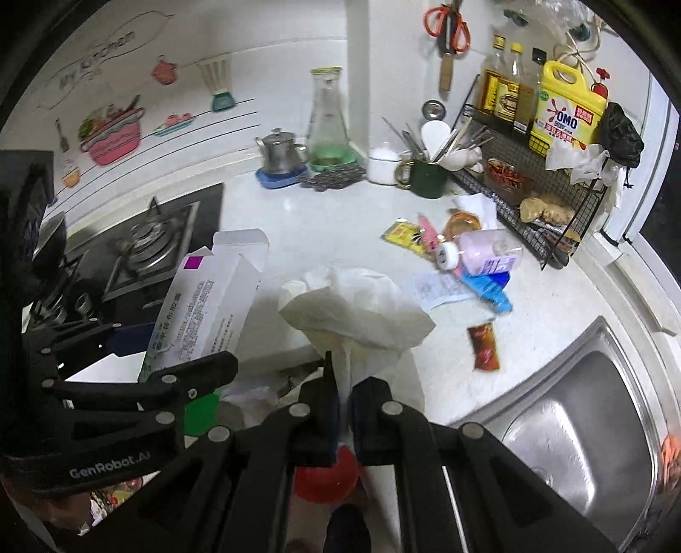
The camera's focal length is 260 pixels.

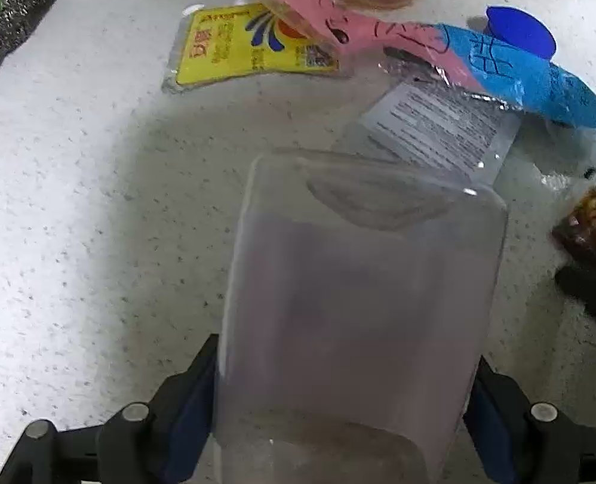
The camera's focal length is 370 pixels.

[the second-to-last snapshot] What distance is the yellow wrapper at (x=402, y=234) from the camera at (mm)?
425 mm.
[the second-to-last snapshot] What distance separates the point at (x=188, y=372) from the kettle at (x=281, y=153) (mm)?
526 mm.
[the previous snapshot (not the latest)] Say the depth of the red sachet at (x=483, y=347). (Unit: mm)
282 mm.
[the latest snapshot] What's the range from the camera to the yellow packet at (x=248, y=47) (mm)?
167 mm.
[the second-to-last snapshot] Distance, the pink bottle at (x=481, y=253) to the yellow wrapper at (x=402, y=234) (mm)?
145 mm.
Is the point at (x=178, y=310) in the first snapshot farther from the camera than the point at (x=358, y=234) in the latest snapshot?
Yep.
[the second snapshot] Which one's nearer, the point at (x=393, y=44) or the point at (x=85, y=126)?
The point at (x=393, y=44).
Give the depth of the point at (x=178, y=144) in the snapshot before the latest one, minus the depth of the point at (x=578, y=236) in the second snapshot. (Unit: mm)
355 mm.
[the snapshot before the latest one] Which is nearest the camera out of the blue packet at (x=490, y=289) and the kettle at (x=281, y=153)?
The blue packet.
